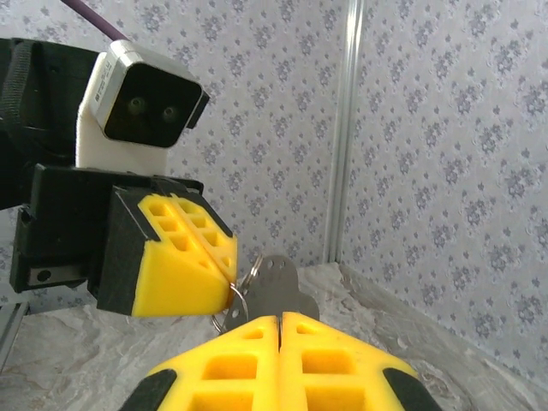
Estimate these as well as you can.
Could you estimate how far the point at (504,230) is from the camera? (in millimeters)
558 mm

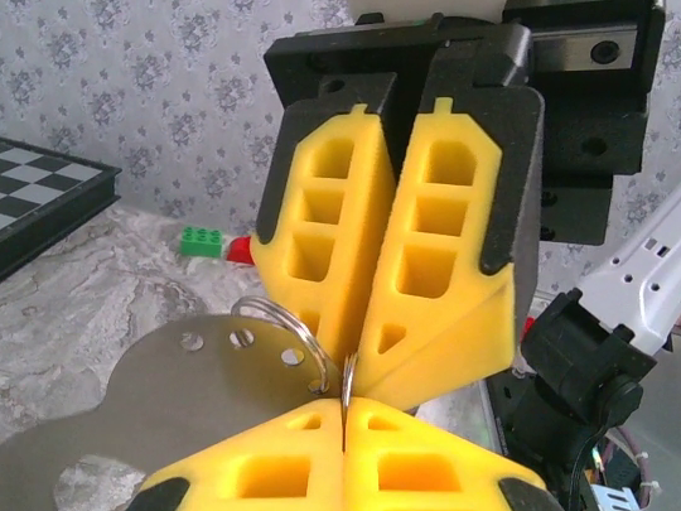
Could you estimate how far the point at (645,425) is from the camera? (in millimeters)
525 mm

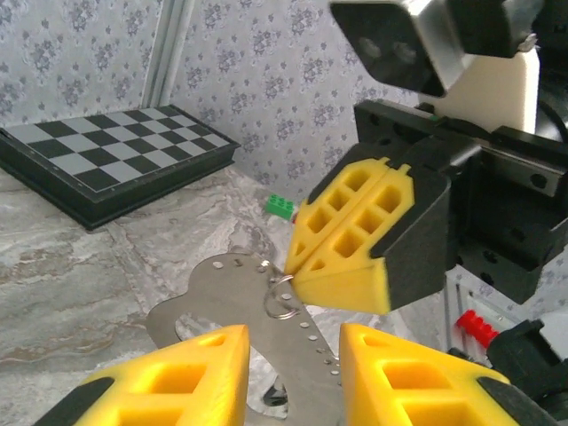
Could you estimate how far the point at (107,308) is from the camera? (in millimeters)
355 mm

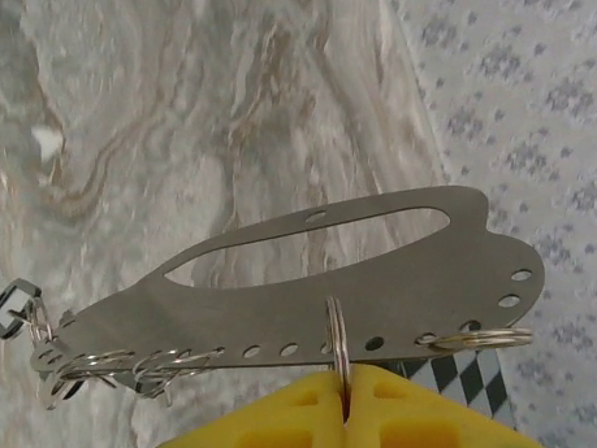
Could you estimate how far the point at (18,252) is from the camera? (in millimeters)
338 mm

